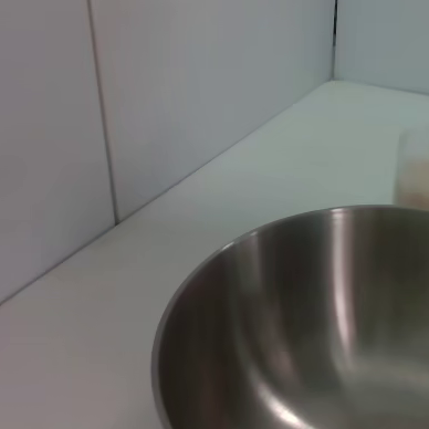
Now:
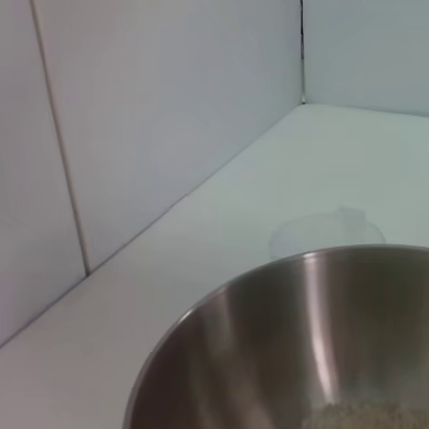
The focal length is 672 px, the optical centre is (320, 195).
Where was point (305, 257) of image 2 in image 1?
[333, 211]
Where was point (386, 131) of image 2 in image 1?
[410, 113]
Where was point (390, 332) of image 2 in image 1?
[409, 291]
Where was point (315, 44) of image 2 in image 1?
[347, 24]
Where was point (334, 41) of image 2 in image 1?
[365, 22]
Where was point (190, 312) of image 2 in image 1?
[224, 251]
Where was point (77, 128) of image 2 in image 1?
[120, 79]
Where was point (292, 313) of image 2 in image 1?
[317, 265]
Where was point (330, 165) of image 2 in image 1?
[354, 140]
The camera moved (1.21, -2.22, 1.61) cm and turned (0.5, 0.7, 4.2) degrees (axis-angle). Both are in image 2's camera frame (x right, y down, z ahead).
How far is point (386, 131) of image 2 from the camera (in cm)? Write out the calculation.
Same point in image 1: (410, 113)
Lens distortion: small
Without the rotation = (410, 113) rotated by (-0.5, -0.7, -4.2) degrees = (396, 113)
Parallax in y = 113 - 131 = -18 px
Pixels from centre = 113 - 195 = -82 px
Depth = (focal length * move down - pixels from centre * move ahead) / parallax = (672 * (-2.22) - (-82) * 1.61) / (-18) = (-1491.84 - (-132.02)) / (-18) = -1359.82 / (-18) = 75.5 cm
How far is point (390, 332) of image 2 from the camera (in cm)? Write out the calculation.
Same point in image 1: (409, 291)
Lens distortion: small
Without the rotation = (409, 291) rotated by (-0.5, -0.7, -4.2) degrees = (408, 290)
Parallax in y = 290 - 332 = -42 px
Pixels from centre = 290 - 195 = 95 px
Depth = (focal length * move down - pixels from centre * move ahead) / parallax = (672 * (-2.22) - 95 * 1.61) / (-42) = (-1491.84 - 152.95) / (-42) = -1644.79 / (-42) = 39.2 cm
